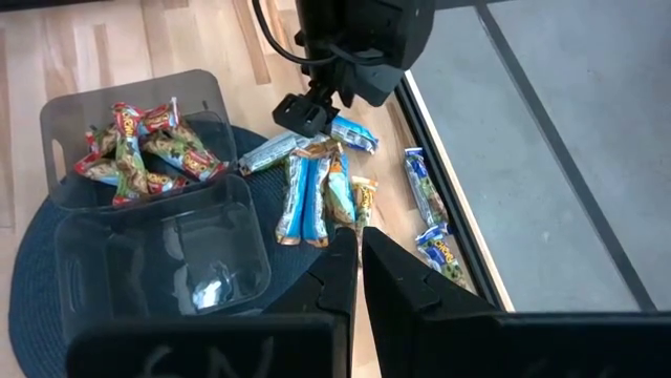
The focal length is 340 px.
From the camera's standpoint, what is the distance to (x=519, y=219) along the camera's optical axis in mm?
1436

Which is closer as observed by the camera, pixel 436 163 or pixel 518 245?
pixel 436 163

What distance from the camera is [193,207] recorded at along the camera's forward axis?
427 mm

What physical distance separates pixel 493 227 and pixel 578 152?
62.5cm

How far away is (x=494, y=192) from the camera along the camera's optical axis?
146.0 cm

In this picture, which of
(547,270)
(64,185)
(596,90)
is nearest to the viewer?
(64,185)

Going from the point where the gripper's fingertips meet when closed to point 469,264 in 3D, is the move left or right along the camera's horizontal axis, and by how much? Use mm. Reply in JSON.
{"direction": "right", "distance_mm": 174}

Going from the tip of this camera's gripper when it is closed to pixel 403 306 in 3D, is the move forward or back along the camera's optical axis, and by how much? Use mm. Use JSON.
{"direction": "back", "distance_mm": 42}

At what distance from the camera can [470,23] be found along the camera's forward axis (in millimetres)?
1761

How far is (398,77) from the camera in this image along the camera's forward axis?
35.0 centimetres

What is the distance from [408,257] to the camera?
0.083 metres

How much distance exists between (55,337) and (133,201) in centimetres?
17.1

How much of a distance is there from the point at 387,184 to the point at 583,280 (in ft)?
4.467

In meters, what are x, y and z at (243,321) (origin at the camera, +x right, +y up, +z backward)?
(-0.010, -0.014, -0.037)

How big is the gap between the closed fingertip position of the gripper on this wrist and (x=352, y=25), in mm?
252

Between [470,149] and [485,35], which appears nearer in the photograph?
[470,149]

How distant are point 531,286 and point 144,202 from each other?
143.6 centimetres

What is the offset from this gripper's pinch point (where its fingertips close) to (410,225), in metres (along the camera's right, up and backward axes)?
(0.097, -0.035, -0.369)

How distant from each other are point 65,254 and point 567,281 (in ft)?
5.359

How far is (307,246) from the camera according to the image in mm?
446

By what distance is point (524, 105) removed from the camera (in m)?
1.641

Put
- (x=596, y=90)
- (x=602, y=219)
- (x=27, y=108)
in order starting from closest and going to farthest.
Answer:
(x=27, y=108) < (x=602, y=219) < (x=596, y=90)

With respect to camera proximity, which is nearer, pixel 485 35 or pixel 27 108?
pixel 27 108

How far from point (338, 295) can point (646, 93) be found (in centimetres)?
243.9

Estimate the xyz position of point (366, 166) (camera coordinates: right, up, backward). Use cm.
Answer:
(4.8, 3.0, -49.8)

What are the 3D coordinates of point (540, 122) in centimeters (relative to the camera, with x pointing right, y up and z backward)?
(98.8, 30.9, -162.3)

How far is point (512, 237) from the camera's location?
1.405 metres
